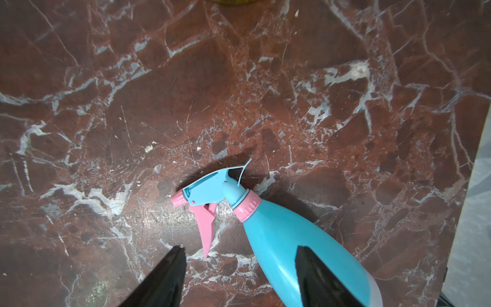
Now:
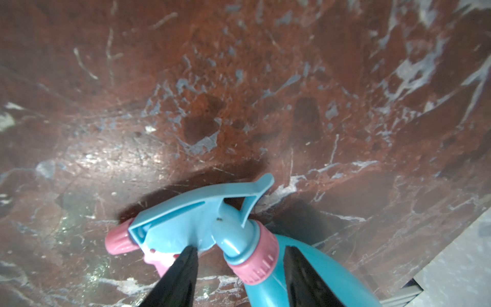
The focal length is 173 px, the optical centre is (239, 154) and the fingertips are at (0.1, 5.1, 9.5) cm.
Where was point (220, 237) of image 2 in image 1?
[226, 191]
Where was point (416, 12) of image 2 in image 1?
[305, 89]
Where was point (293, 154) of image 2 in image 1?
[267, 157]
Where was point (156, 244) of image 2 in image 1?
[195, 198]
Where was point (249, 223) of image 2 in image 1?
[243, 187]
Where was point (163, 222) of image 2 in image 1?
[198, 184]
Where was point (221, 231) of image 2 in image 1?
[226, 188]
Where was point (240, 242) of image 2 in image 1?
[236, 193]
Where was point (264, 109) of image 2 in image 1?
[247, 135]
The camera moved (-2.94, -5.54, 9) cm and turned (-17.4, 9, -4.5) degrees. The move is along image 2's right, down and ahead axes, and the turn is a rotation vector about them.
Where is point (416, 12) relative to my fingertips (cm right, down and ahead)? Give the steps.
In image 1: (305, 89)
Lens distortion: small
Without the rotation = (305, 89) rotated by (17.4, -9, 4.5) degrees = (291, 30)
Shift in x = 291 − 416 = -125 px
Pixels from centre = 291 − 239 = 52 px
Depth = (focal length × move right − pixels from centre × move ahead) / shift = (173 × (-2.94) − 52 × 9) / (-125) = (-508.62 − 468) / (-125) = -976.62 / (-125) = 7.8 cm
Right of the camera ≈ 8.0 cm
Down from the camera ≈ -6.0 cm
From the fingertips = (right, down, depth) − fingertips = (8.0, -6.0, 7.8) − (0.1, 5.1, 9.5) = (7.9, -11.1, -1.7) cm
Between the fingers? no
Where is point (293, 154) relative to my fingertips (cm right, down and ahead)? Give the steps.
In image 1: (267, 157)
Lens distortion: small
Without the rotation = (267, 157) rotated by (17.4, -9, 4.5) degrees = (242, 105)
Shift in x = 242 − 293 = -51 px
Pixels from centre = 242 − 239 = 3 px
Depth = (focal length × move right − pixels from centre × move ahead) / shift = (173 × (-2.94) − 3 × 9) / (-51) = (-508.62 − 27) / (-51) = -535.62 / (-51) = 10.5 cm
Right of the camera = (x − centre x) × depth / focal length = (293 − 239) × 10.5 / 173 = 3.3 cm
Down from the camera = (y − centre y) × depth / focal length = (154 − 154) × 10.5 / 173 = 0.0 cm
From the fingertips = (right, down, depth) − fingertips = (3.3, 0.0, 10.5) − (0.1, 5.1, 9.5) = (3.2, -5.1, 1.0) cm
Between the fingers? no
